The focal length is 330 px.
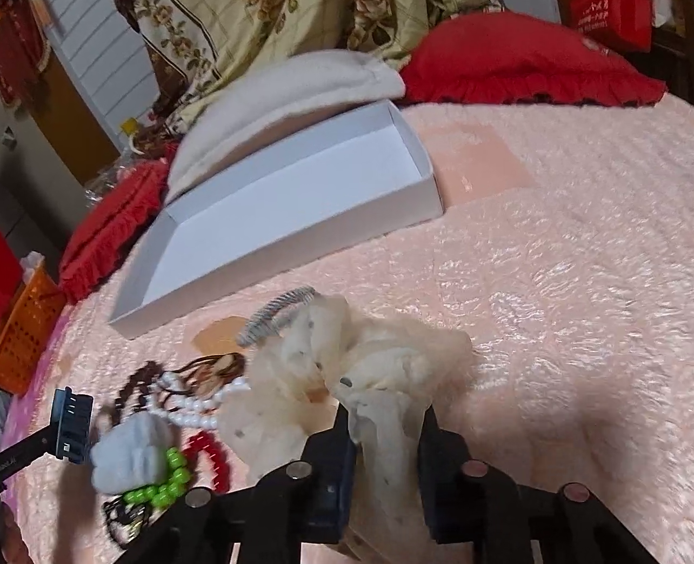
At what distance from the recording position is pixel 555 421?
11.2 centimetres

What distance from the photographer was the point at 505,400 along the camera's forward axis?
12.9cm

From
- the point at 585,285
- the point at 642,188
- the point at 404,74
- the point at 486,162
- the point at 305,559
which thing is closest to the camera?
the point at 305,559

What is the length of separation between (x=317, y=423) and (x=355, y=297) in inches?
3.64

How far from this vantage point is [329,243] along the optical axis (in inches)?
9.42

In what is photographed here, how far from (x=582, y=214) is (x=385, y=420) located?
7.48 inches

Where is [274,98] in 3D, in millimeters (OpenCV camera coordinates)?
(-105, -258, 411)

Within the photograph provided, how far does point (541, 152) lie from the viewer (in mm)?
238

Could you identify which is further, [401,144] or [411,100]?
[411,100]

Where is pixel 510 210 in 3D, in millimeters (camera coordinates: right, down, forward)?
(110, -51, 205)

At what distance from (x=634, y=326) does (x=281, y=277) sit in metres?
0.235

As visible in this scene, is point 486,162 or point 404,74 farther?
point 404,74

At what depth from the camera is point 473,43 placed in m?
0.348

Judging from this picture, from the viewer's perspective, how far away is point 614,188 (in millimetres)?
182

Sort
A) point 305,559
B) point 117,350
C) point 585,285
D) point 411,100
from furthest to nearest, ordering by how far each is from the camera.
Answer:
1. point 411,100
2. point 117,350
3. point 585,285
4. point 305,559

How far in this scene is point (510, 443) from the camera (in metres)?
0.115

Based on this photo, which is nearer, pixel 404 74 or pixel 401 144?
pixel 401 144

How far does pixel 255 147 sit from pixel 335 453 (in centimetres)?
46.9

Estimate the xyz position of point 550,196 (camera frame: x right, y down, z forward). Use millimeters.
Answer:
(142, -65, 200)

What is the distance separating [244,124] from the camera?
0.429 meters

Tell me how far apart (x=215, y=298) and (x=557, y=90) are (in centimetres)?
42.7

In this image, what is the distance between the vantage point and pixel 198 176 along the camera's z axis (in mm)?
466

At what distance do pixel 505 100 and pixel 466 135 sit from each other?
0.103 meters
